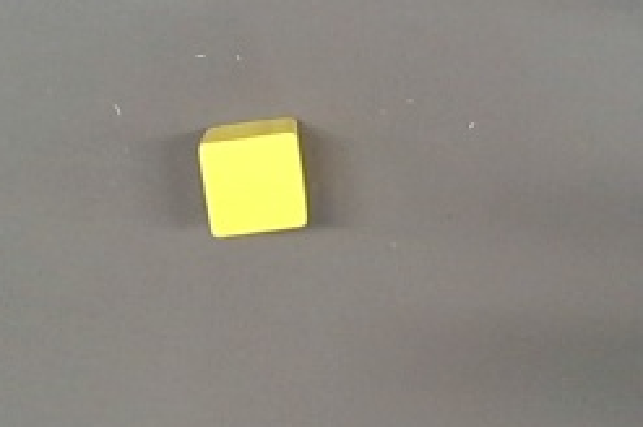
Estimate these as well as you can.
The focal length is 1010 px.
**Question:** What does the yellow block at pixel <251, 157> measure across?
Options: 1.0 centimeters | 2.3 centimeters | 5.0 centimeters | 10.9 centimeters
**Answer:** 5.0 centimeters

